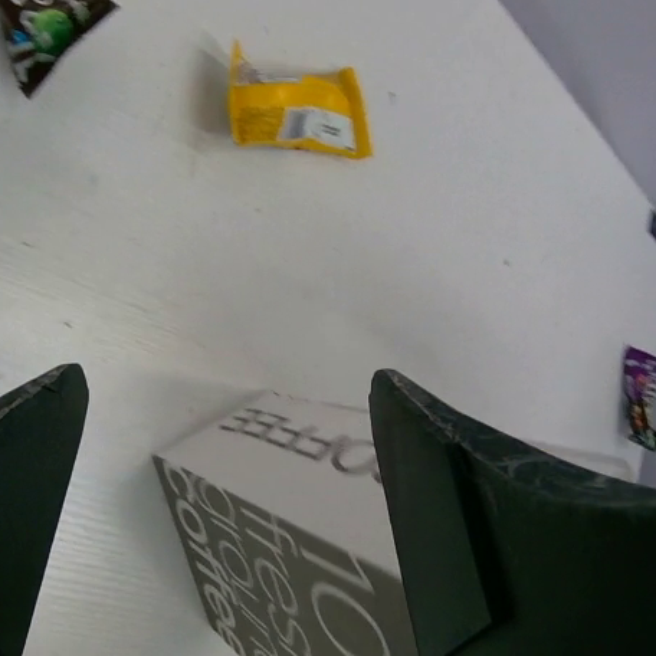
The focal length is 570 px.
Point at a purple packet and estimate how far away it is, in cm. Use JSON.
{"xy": [646, 396], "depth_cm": 67.1}
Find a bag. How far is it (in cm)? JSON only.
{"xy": [299, 512], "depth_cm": 23.7}
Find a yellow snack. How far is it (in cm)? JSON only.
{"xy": [299, 112], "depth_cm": 35.9}
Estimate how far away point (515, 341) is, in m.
0.555
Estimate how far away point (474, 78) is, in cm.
50.9
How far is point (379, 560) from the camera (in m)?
0.198
